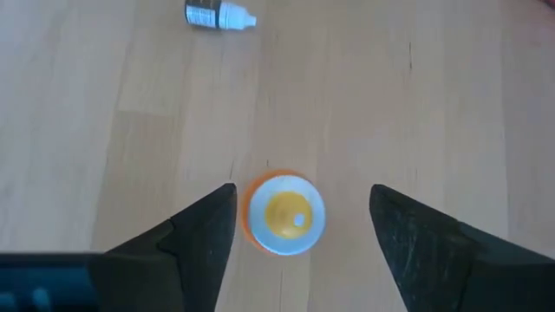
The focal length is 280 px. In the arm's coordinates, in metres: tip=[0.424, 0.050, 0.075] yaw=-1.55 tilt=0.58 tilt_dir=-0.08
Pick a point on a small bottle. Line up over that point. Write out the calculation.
Small bottle: pixel (217, 14)
Spot straight below the gripper: (286, 210)
Gap right in the picture ≈ -0.047 m
Gap up in the picture ≈ 0.127 m
Picture right, in the arm's axes = (cos(yaw), sin(yaw)) = (cos(-1.55), sin(-1.55)) = (0.021, -1.000)
Picture up, in the arm's axes = (-sin(yaw), cos(yaw)) = (1.000, 0.021)
Move = gap right × picture right + gap up × picture up = -0.047 × (0.021, -1.000) + 0.127 × (1.000, 0.021) = (0.126, 0.050) m
Goal = tip + move = (0.424, 0.050) + (0.126, 0.050) = (0.550, 0.100) m
Distance to move = √(0.126² + 0.050²) = 0.136 m
Already lined up (within 0.02 m)? 0.136 ≥ 0.02, so no
